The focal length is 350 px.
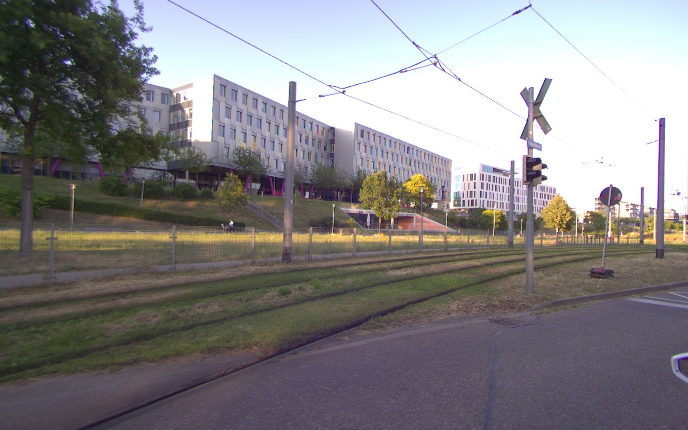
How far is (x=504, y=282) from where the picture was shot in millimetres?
9217

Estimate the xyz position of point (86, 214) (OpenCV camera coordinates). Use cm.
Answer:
(-2988, -38, 4050)

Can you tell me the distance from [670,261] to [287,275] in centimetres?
1867

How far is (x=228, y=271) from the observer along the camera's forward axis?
31.3ft

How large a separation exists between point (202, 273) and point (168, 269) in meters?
1.09

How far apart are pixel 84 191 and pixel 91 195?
4.11ft

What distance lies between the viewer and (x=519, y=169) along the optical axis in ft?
25.8

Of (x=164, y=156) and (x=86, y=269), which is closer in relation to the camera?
(x=86, y=269)

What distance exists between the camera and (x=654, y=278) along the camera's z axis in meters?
10.9

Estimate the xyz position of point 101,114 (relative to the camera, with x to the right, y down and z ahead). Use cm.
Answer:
(-889, -361, 1282)

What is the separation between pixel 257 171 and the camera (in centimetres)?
6678

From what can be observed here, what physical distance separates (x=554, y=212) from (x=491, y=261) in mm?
78210

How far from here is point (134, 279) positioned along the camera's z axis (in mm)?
7776

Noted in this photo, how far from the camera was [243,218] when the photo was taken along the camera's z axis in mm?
53159

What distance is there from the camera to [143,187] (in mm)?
49286

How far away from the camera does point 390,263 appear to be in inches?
488

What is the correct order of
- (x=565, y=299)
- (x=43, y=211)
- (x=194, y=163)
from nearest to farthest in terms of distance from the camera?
1. (x=565, y=299)
2. (x=43, y=211)
3. (x=194, y=163)

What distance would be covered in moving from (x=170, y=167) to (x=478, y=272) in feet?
250

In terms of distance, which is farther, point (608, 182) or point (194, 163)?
point (194, 163)

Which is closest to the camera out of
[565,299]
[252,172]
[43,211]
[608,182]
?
[565,299]

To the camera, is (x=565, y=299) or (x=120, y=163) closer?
(x=565, y=299)

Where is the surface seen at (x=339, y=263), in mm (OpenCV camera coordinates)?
(-257, 1478, 11883)

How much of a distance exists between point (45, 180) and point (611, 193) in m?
58.7
